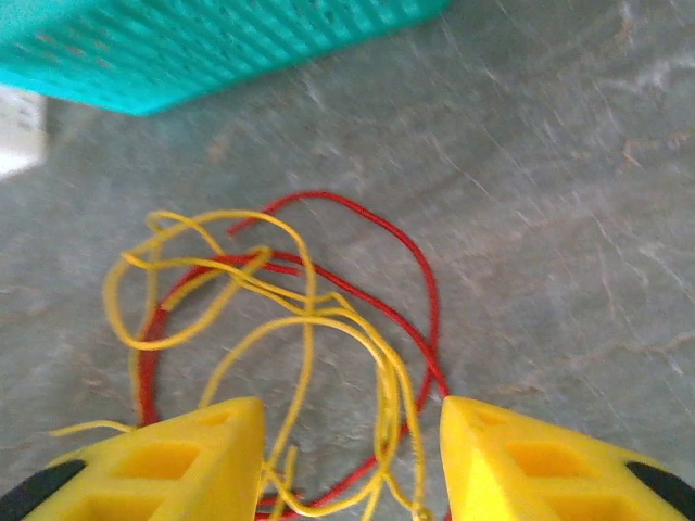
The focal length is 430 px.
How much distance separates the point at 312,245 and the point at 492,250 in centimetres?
8.1

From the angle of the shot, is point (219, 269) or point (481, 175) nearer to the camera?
point (481, 175)

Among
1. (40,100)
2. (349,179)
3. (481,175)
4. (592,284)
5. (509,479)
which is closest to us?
(509,479)

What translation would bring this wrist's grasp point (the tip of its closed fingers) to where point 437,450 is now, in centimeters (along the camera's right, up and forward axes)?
(3.3, -4.1, 7.3)

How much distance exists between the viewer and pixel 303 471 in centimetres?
18.5

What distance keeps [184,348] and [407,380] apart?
0.119 metres

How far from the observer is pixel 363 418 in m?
0.179

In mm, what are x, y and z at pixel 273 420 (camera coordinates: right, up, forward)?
(-36, -75, 194)

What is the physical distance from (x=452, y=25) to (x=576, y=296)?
5.14 inches

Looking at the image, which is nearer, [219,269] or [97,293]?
[219,269]

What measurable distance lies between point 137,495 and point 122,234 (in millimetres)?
220

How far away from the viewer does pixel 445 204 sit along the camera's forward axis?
180 millimetres

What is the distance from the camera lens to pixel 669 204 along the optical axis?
0.495 feet

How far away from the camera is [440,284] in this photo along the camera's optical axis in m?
0.176

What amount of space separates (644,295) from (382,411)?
107mm

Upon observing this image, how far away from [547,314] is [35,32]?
0.197 meters

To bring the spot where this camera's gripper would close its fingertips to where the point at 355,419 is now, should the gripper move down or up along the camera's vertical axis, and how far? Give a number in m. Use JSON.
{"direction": "down", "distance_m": 0.034}

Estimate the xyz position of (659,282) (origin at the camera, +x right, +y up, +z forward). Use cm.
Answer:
(10.9, -0.9, 14.8)

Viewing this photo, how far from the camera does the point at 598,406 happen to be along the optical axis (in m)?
0.149

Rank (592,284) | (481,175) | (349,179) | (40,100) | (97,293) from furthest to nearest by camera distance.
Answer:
(40,100) > (97,293) > (349,179) > (481,175) > (592,284)

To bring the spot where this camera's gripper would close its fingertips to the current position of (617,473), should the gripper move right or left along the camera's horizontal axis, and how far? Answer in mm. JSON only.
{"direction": "right", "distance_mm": 38}

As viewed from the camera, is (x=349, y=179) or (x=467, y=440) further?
(x=349, y=179)

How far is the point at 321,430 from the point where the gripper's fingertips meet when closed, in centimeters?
10.1

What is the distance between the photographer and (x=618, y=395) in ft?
0.484

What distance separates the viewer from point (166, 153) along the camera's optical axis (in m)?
0.243

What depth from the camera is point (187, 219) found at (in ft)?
0.746

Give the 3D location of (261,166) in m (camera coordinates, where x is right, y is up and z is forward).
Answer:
(-0.047, 0.046, 0.218)
